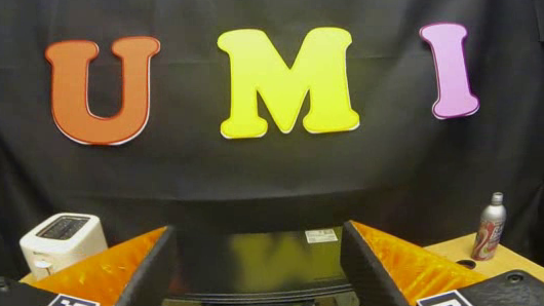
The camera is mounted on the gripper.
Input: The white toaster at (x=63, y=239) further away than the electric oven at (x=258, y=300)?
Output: Yes.
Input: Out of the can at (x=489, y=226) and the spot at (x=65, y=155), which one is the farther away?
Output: spot at (x=65, y=155)
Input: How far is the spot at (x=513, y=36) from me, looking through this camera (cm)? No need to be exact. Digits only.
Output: 82
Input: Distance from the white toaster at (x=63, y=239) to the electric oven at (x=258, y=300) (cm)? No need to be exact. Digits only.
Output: 43
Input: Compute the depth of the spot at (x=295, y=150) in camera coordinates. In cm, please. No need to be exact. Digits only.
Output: 84
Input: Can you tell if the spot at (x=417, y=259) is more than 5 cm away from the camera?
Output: Yes.
